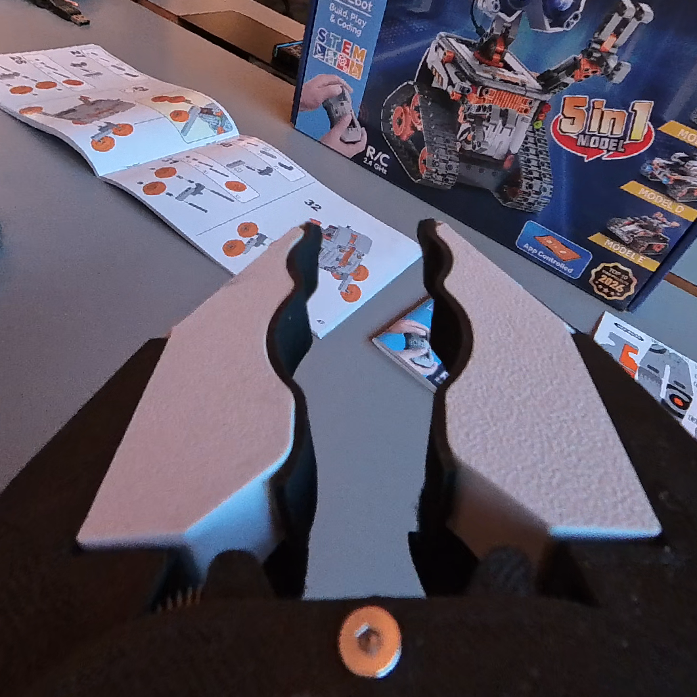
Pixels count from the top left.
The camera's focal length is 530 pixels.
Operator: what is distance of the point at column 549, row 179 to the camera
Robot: Estimated at 0.35 metres.
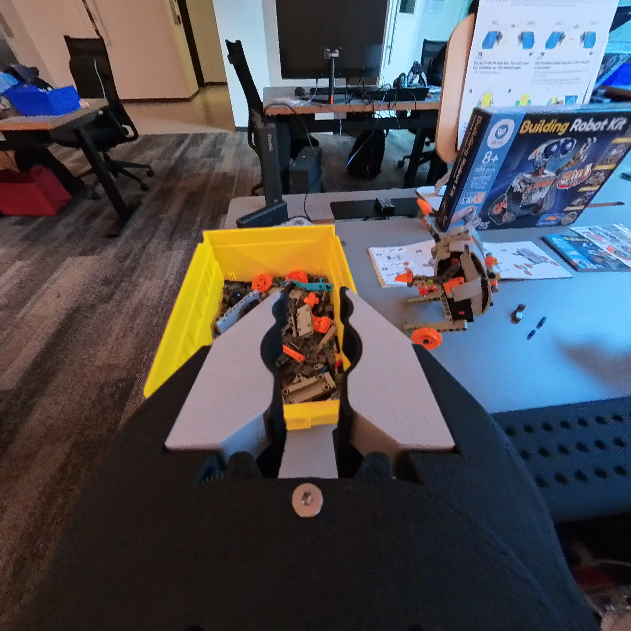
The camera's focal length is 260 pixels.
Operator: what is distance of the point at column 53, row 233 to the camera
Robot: Estimated at 2.01 metres.
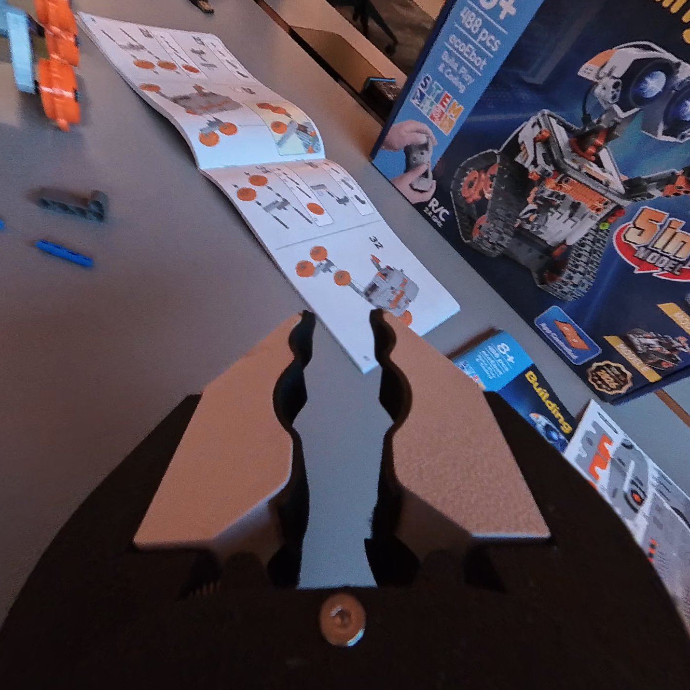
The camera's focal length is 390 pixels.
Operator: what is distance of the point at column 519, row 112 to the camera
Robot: Estimated at 0.29 metres.
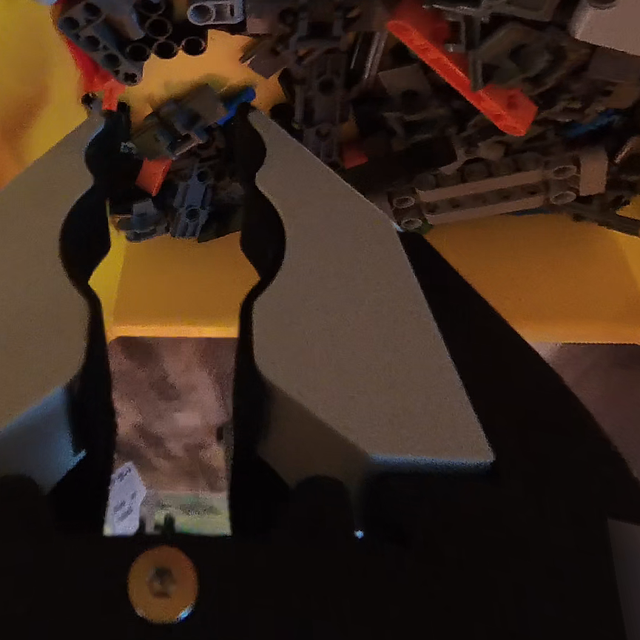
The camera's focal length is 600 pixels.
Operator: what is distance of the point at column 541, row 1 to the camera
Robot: Estimated at 0.12 metres.
